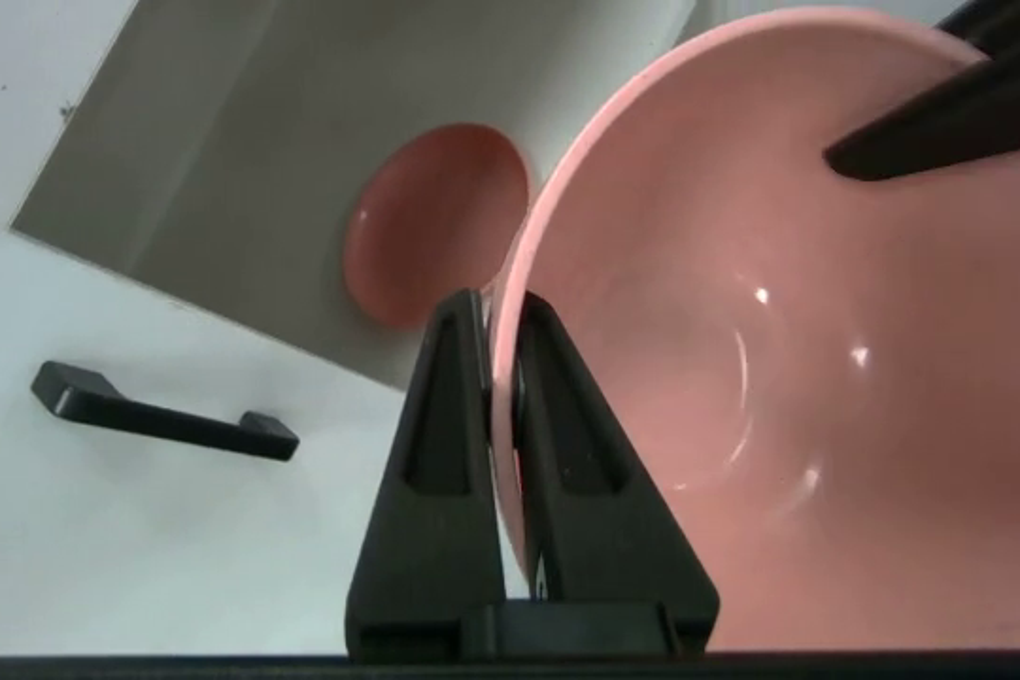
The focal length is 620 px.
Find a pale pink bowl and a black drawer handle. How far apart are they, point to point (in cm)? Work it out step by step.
Pale pink bowl: pixel (805, 310), depth: about 17.3 cm
Black drawer handle: pixel (76, 393), depth: about 20.6 cm
Difference across the image: about 22.5 cm
Depth difference = 20.6 - 17.3 = 3.3 cm
Total distance = sqrt(difference across the image^2 + depth difference^2) = sqrt(22.5^2 + 3.3^2) = 22.7 cm
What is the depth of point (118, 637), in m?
0.27
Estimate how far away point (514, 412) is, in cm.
10.0
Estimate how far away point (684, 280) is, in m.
0.17
